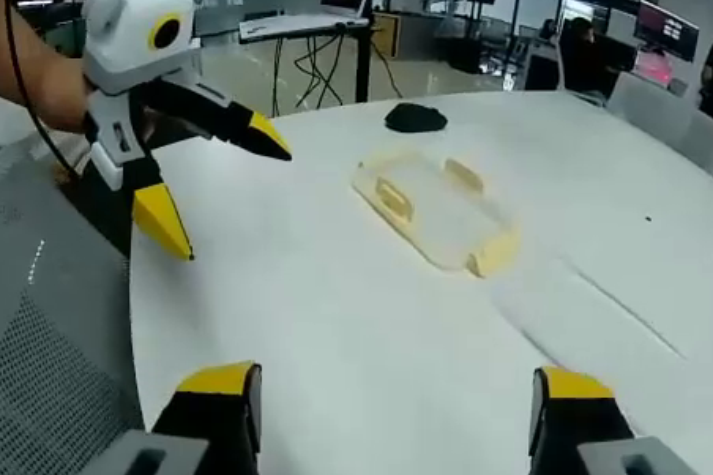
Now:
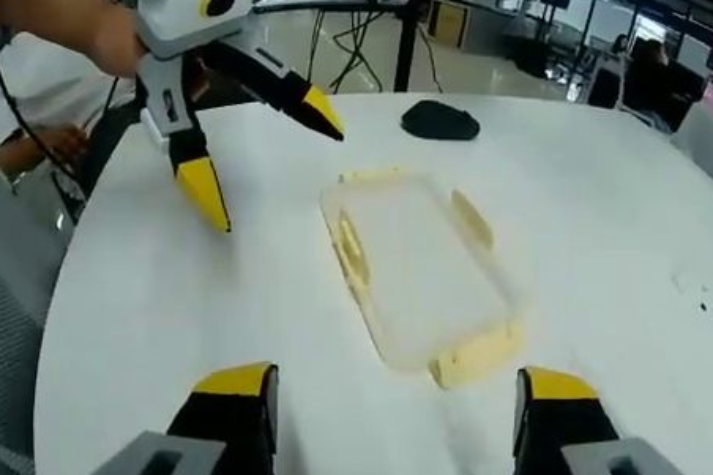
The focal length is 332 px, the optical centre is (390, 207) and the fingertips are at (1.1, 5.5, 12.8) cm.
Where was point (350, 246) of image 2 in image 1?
[395, 199]
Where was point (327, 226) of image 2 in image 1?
[362, 196]
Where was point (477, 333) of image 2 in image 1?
[491, 238]
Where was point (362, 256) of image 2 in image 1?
[406, 203]
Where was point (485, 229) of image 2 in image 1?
[476, 181]
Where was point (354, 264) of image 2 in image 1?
[399, 210]
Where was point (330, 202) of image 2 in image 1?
[360, 180]
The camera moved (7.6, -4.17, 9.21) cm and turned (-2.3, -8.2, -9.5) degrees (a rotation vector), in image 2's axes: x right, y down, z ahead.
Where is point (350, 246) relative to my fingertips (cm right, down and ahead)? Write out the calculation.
Same point in image 1: (395, 199)
Lens distortion: small
Corrected for the turn = (395, 199) rotated by (2.3, 8.2, 9.5) degrees = (445, 190)
Shift in x = 445 − 350 = 95 px
Pixels from centre = 445 − 390 = 55 px
Depth = (focal length × move right − pixels from centre × move ahead) ÷ shift = (332 × 7.6 − 55 × 9.21) ÷ 95 = (2523.2 − 506.55) ÷ 95 = 2016.65 ÷ 95 = 21.2 cm
Right of the camera = (x − centre x) × depth ÷ focal length = (350 − 390) × 21.2 ÷ 332 = -2.6 cm
Down from the camera = (y − centre y) × depth ÷ focal length = (246 − 207) × 21.2 ÷ 332 = 2.5 cm
From the fingertips = (right, down, depth) − fingertips = (-2.6, 2.5, 21.2) − (1.1, 5.5, 12.8) = (-3.7, -3.0, 8.4) cm
Between the fingers? no
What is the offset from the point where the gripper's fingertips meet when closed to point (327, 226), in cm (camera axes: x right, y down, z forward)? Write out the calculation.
Same point in image 1: (362, 196)
Lens distortion: small
Corrected for the turn = (362, 196) rotated by (2.3, 8.2, 9.5) degrees = (413, 182)
Shift in x = 413 − 327 = 86 px
Pixels from centre = 413 − 390 = 23 px
Depth = (focal length × move right − pixels from centre × move ahead) ÷ shift = (332 × 7.6 − 23 × 9.21) ÷ 86 = (2523.2 − 211.83) ÷ 86 = 2311.37 ÷ 86 = 26.9 cm
Right of the camera = (x − centre x) × depth ÷ focal length = (327 − 390) × 26.9 ÷ 332 = -5.1 cm
Down from the camera = (y − centre y) × depth ÷ focal length = (226 − 207) × 26.9 ÷ 332 = 1.5 cm
From the fingertips = (right, down, depth) − fingertips = (-5.1, 1.5, 26.9) − (1.1, 5.5, 12.8) = (-6.2, -4.0, 14.1) cm
Between the fingers? no
